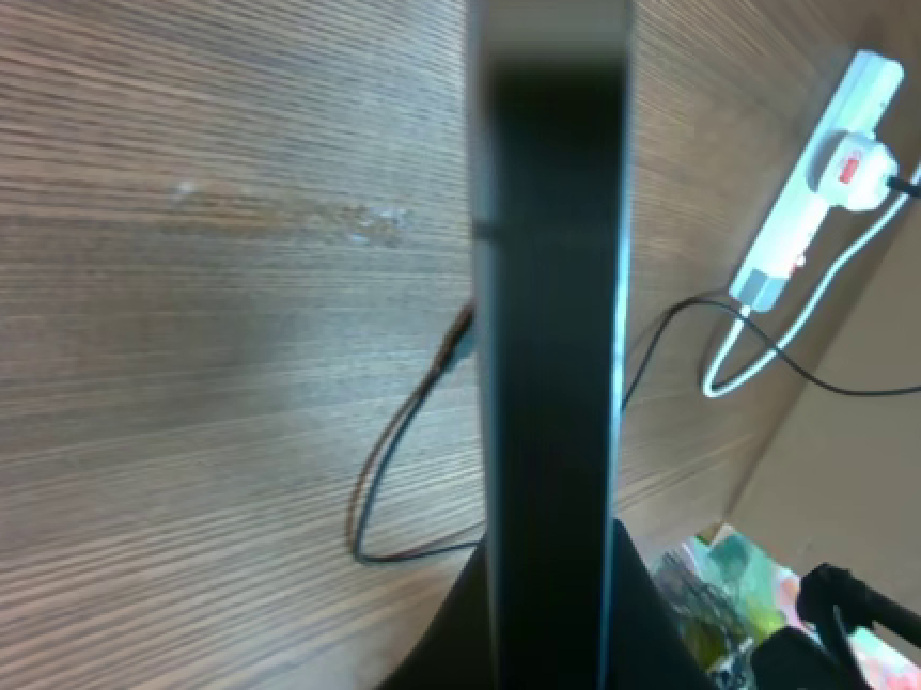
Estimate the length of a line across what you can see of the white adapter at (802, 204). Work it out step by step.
Physical size ≈ 20.2 cm
Edge pixels: (746, 306), (885, 58)
Size in pixels = √((885 - 746)² + (306 - 58)²) = 284 px
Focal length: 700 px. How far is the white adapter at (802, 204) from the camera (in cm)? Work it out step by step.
Depth = focal length × physical size / size in pixels = 700 × 20.2 / 284 = 49.8 cm
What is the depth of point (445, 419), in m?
0.362
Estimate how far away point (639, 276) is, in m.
0.433
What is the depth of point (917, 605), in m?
0.839
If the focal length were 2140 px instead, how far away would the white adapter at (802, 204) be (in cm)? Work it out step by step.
Depth = focal length × physical size / size in pixels = 2140 × 20.2 / 284 = 152.2 cm
